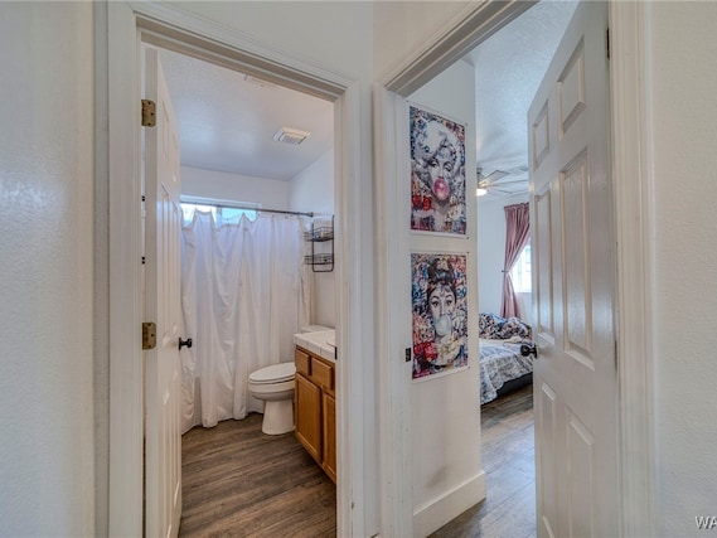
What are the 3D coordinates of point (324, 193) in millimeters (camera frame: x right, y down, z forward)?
(-334, -752, 2960)

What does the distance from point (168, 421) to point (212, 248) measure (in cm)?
186

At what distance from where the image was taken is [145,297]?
3.18ft

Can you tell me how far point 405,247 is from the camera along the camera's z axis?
1263 millimetres

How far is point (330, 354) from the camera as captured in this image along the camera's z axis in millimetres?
1706

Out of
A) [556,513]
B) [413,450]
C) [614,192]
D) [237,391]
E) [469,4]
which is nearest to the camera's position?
[614,192]

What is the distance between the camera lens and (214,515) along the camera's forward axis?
157 cm

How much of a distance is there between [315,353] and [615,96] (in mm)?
1760

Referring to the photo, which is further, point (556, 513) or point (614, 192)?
point (556, 513)

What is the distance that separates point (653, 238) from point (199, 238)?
2.97m

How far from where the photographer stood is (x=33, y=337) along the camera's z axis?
525 mm

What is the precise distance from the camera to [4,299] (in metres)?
0.45

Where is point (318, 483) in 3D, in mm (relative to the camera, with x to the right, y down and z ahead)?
(-242, 1299, 1815)

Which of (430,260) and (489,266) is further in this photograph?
(489,266)

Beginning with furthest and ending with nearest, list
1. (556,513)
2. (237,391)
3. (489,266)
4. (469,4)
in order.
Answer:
(489,266) → (237,391) → (556,513) → (469,4)

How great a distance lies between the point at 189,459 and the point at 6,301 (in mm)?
2159

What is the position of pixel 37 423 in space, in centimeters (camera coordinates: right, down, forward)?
(-56, 27, 53)

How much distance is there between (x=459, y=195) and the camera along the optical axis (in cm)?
161

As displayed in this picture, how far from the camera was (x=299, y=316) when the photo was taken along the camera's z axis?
3.12m

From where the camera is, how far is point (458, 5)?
36.2 inches

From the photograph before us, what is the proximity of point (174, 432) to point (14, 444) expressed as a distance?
1.10 metres

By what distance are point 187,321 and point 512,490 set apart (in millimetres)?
2655

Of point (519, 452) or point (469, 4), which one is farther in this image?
point (519, 452)
